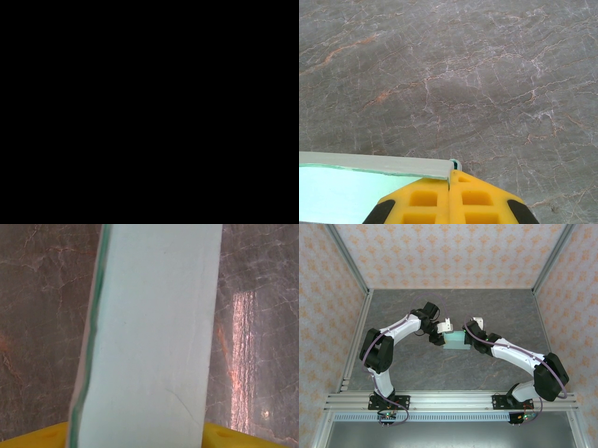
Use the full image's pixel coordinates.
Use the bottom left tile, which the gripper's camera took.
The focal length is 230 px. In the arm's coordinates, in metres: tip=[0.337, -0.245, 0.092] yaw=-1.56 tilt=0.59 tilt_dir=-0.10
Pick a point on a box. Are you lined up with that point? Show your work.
Box: pixel (151, 340)
Going straight down, the gripper lands at: (136, 432)
Error right in the picture ≈ 0.003 m
Error up in the picture ≈ 0.034 m
Picture right, in the arm's axes = (cos(yaw), sin(yaw)) = (cos(-1.56), sin(-1.56)) = (0.011, -1.000)
Picture up, in the arm's axes = (-sin(yaw), cos(yaw)) = (1.000, 0.011)
Move = error right × picture right + error up × picture up = 0.003 × (0.011, -1.000) + 0.034 × (1.000, 0.011) = (0.034, -0.003) m
New position = tip + move = (0.337, -0.245) + (0.034, -0.003) = (0.371, -0.248) m
Length of the move = √(0.034² + (-0.003)²) = 0.034 m
Lined up (within 0.02 m)? 0.034 ≥ 0.02, so no
